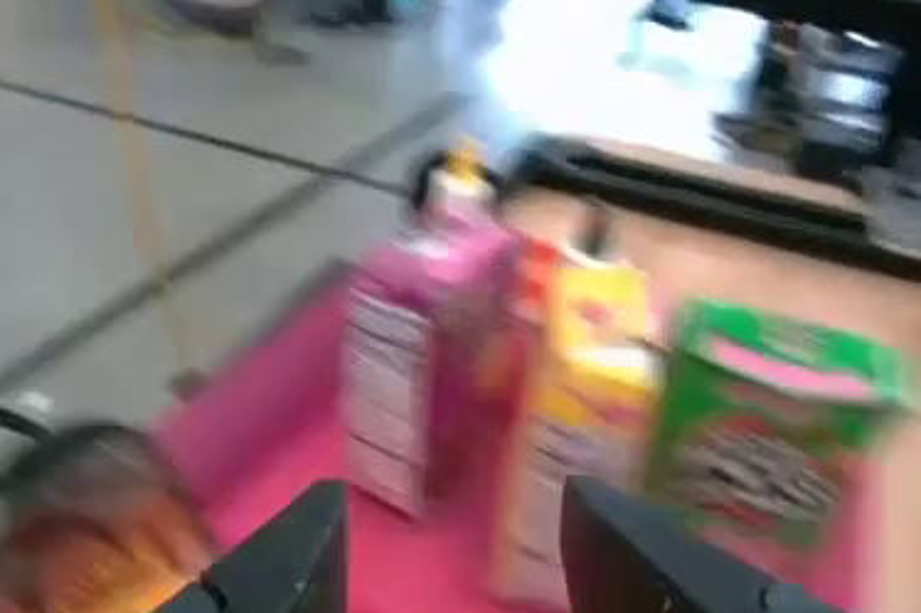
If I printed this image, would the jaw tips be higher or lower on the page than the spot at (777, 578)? higher
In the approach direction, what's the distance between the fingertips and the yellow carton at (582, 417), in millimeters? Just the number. 148
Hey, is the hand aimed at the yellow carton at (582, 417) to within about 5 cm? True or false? false
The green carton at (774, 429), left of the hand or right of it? right
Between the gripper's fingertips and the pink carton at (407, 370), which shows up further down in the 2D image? the gripper's fingertips
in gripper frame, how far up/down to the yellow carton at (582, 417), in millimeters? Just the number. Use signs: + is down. 52
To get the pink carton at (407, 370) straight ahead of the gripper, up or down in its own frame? down
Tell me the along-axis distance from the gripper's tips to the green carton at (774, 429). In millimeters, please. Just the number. 162
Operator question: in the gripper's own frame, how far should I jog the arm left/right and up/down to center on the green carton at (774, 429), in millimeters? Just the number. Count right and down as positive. [131, 63]
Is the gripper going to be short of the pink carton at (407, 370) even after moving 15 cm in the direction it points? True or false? true
